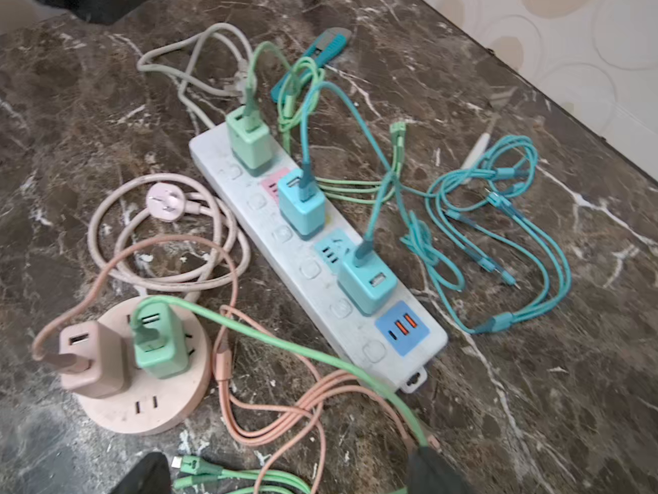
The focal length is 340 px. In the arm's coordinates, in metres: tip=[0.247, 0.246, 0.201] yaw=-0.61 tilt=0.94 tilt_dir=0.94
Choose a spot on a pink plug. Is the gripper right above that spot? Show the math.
Pink plug: pixel (91, 359)
Where the gripper would land: (278, 461)
Offset right in the image ≈ -0.121 m
Offset up in the image ≈ 0.057 m
Image right, in the arm's axes = (cos(yaw), sin(yaw)) = (cos(-0.61), sin(-0.61)) = (0.820, -0.573)
Image up, in the arm's axes = (-sin(yaw), cos(yaw)) = (0.573, 0.820)
Move = offset right × image right + offset up × image up = -0.121 × (0.820, -0.573) + 0.057 × (0.573, 0.820) = (-0.067, 0.116) m
Goal = tip + move = (0.247, 0.246) + (-0.067, 0.116) = (0.180, 0.362) m
Length of the move = √((-0.067)² + 0.116²) = 0.134 m
Lined up (within 0.02 m)? 0.134 ≥ 0.02, so no
